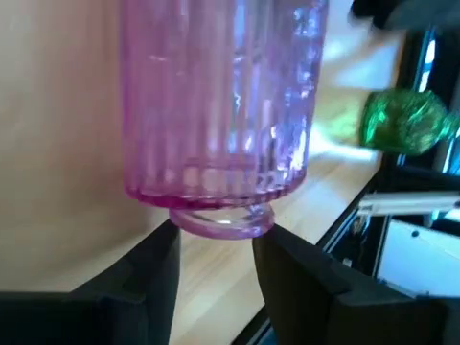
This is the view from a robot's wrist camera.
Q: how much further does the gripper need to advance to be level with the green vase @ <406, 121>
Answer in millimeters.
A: About 209 millimeters.
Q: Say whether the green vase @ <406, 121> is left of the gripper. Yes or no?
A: No.
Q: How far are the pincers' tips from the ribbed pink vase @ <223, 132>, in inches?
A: About 1.5 inches.
